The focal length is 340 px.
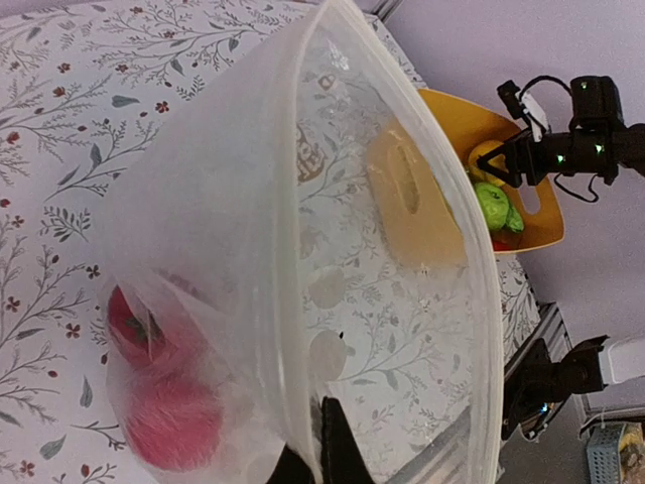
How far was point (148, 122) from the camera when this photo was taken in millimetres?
323

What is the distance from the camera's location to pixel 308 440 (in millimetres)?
70

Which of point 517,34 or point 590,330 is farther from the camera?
point 590,330

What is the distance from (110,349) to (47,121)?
242mm

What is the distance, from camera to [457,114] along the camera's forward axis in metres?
0.431

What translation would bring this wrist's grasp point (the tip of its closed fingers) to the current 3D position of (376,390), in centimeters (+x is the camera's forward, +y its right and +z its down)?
(23.4, 5.8, 10.6)

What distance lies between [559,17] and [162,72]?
61.9cm

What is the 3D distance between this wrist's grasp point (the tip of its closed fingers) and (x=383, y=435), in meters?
0.281

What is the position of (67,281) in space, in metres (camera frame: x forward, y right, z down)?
(0.239, -0.217, 0.038)

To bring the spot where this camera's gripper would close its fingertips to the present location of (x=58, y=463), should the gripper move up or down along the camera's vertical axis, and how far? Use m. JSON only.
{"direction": "down", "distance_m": 0.132}

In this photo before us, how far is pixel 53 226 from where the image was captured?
0.246 metres

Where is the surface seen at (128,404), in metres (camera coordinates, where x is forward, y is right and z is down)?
(0.208, -0.142, 0.124)

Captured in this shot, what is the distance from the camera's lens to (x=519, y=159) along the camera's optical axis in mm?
406

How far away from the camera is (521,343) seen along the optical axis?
48.1 centimetres

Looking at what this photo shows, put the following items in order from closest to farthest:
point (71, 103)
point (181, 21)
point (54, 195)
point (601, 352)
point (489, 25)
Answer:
point (54, 195) < point (71, 103) < point (601, 352) < point (181, 21) < point (489, 25)

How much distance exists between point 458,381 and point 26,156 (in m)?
0.526

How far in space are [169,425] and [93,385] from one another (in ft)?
0.279

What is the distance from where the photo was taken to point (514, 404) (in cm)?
40.6

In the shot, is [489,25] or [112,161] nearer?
[112,161]

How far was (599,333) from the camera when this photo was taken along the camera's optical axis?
0.513m

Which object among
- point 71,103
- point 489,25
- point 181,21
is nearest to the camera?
point 71,103

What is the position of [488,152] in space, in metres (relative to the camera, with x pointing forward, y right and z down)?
(0.452, 0.247, -0.124)

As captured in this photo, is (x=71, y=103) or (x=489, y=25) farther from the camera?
(x=489, y=25)

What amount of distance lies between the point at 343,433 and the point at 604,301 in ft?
2.258

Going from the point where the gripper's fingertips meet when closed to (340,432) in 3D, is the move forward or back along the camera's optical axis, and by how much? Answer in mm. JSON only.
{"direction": "back", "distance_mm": 21}

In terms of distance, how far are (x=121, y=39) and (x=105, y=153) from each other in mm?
178

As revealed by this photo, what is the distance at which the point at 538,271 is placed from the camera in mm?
594
